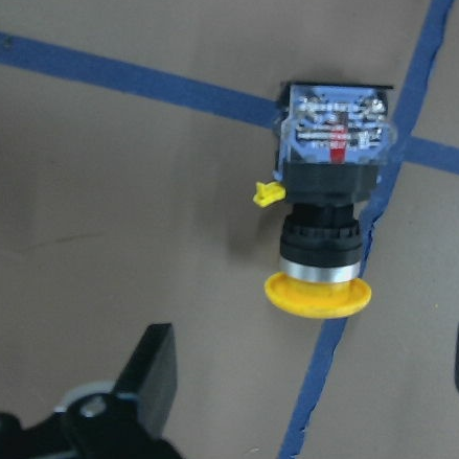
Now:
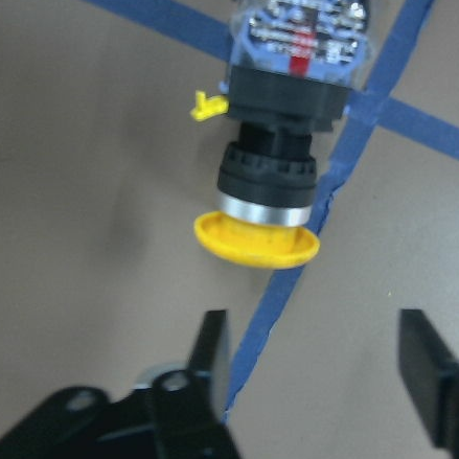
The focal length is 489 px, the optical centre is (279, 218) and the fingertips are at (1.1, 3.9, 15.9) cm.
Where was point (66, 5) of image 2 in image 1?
[140, 105]
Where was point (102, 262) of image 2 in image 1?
[188, 322]
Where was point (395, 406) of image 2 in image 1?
[452, 409]
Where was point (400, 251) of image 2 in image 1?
[440, 266]
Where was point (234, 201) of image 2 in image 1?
[297, 266]
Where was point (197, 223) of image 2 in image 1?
[266, 285]
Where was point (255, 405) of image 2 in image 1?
[328, 421]
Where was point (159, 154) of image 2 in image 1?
[227, 228]
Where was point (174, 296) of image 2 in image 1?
[248, 344]
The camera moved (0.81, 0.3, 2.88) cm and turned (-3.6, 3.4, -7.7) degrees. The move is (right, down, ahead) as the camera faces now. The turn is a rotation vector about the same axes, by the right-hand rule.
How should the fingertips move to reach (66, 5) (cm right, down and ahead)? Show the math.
In image 1: (140, 105)
Lens distortion: small
Without the rotation = (140, 105) rotated by (3.6, -3.4, 7.7) degrees = (125, 49)
Parallax in x = 125 − 66 = 59 px
Pixels from centre = 125 − 279 = -154 px
Depth = (focal length × move right − pixels from centre × move ahead) / parallax = (489 × 0.81 − (-154) × 2.88) / 59 = (396.09 − (-443.52)) / 59 = 839.61 / 59 = 14.2 cm
Right of the camera = (x − centre x) × depth / focal length = (66 − 279) × 14.2 / 489 = -6.2 cm
Down from the camera = (y − centre y) × depth / focal length = (5 − 218) × 14.2 / 489 = -6.2 cm
From the fingertips = (right, down, depth) − fingertips = (-6.2, -6.2, 14.2) − (1.1, 3.9, 15.9) = (-7.3, -10.1, -1.7) cm
Between the fingers? no
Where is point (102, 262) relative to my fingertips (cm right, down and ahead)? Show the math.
In image 1: (188, 322)
Lens distortion: small
Without the rotation = (188, 322) rotated by (3.6, -3.4, 7.7) degrees = (148, 276)
Parallax in x = 148 − 102 = 46 px
Pixels from centre = 148 − 279 = -131 px
Depth = (focal length × move right − pixels from centre × move ahead) / parallax = (489 × 0.81 − (-131) × 2.88) / 46 = (396.09 − (-377.28)) / 46 = 773.37 / 46 = 16.8 cm
Right of the camera = (x − centre x) × depth / focal length = (102 − 279) × 16.8 / 489 = -6.1 cm
Down from the camera = (y − centre y) × depth / focal length = (262 − 218) × 16.8 / 489 = 1.5 cm
From the fingertips = (right, down, depth) − fingertips = (-6.1, 1.5, 16.8) − (1.1, 3.9, 15.9) = (-7.2, -2.4, 0.9) cm
Between the fingers? no
